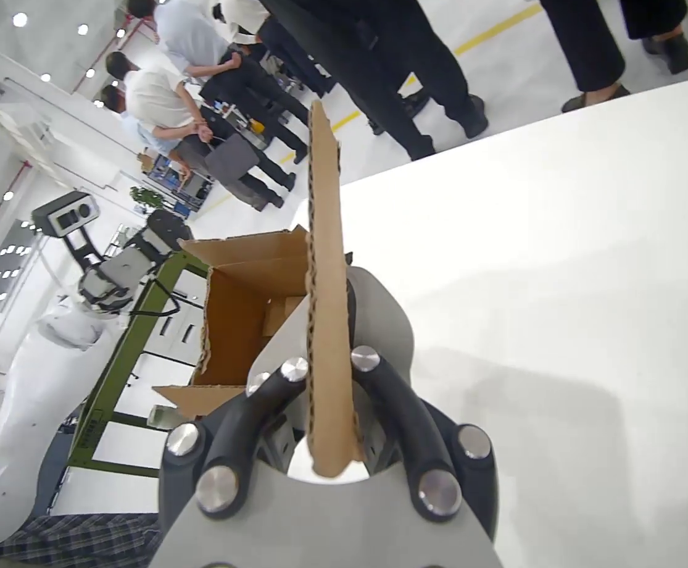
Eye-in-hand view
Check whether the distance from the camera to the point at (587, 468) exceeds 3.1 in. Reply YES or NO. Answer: YES
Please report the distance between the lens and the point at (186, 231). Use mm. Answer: About 389 mm
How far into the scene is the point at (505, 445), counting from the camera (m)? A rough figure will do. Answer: About 0.21 m
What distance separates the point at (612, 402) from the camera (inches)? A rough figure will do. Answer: About 7 in
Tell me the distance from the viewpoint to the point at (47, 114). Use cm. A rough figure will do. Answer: About 365 cm
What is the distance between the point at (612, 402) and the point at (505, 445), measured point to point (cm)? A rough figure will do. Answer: About 8 cm
